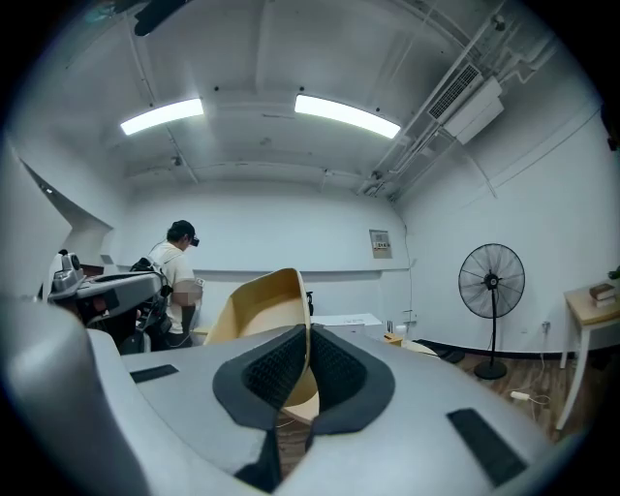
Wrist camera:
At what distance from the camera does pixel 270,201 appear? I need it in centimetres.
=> 239.3 cm
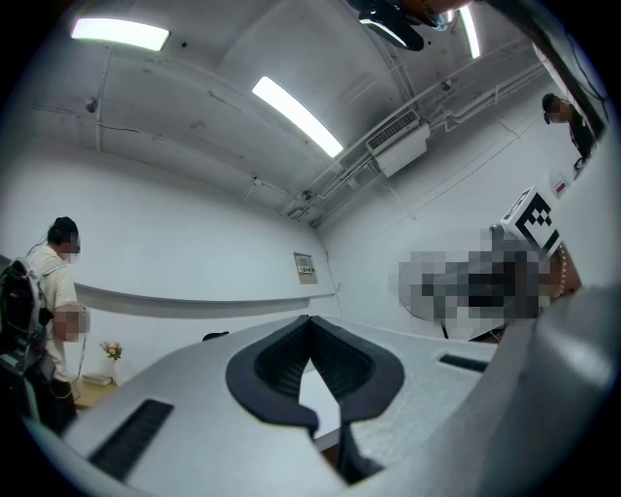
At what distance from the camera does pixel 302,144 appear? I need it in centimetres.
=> 184.4 cm
